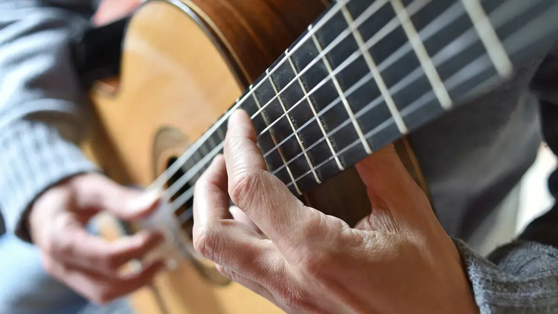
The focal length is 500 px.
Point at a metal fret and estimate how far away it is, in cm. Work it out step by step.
Pixel: (375, 73)
Opposite edges: (343, 6), (404, 133)
Apparent span = sqrt((404 - 343)^2 + (133 - 6)^2) = 141 px
Actual span ≈ 5.5 cm
Distance = focal length * actual span / apparent span = 500 * 5.5 / 141 = 19.5 cm
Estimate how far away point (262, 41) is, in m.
0.29
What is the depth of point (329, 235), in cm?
22.0
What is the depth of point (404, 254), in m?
0.23
